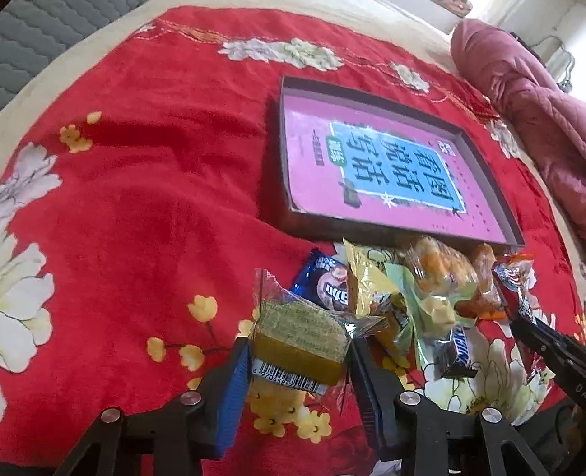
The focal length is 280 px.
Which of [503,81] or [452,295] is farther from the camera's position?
[503,81]

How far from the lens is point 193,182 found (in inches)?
9.01

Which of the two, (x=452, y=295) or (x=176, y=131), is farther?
(x=176, y=131)

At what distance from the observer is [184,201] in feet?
0.630

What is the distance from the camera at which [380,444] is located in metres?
0.055

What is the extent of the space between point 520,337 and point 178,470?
25.1 cm

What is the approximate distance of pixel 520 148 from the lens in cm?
56.8

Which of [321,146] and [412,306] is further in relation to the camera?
[321,146]

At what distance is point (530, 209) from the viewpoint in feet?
1.223

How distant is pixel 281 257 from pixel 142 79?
31.3cm

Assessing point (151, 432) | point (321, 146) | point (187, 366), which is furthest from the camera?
point (321, 146)

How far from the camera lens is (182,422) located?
5.8cm

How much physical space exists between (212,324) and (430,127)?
411 mm

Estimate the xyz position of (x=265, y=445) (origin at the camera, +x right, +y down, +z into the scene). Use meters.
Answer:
(-0.017, 0.119, 0.128)

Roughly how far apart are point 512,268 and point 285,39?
51.1cm

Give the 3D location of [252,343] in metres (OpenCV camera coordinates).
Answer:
(-0.017, 0.043, 0.107)

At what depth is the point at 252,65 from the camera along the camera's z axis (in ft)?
1.152

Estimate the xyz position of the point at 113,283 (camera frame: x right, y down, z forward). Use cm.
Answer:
(-12.5, 2.7, 16.3)

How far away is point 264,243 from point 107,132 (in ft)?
0.659

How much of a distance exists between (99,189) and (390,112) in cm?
37.2

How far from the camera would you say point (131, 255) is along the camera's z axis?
17.4cm

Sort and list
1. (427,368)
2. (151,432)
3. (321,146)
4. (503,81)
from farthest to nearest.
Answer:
(503,81) > (321,146) > (427,368) > (151,432)

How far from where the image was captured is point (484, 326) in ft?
0.729
